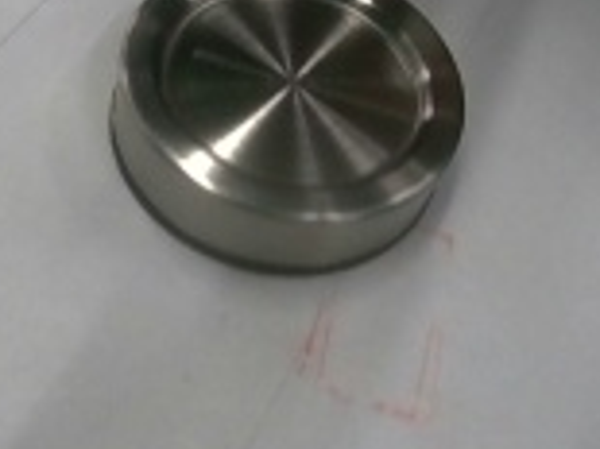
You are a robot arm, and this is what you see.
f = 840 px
<question>what depth is the spot at [400, 334] at</question>
<answer>170 millimeters</answer>
<question>Can you tell how far the spot at [25, 40] is from the camera?</question>
<answer>188 millimeters</answer>
<question>Say whether the spot at [555, 9] is located less than 500 millimeters from the camera that shot this. True or false?</question>
<answer>true</answer>
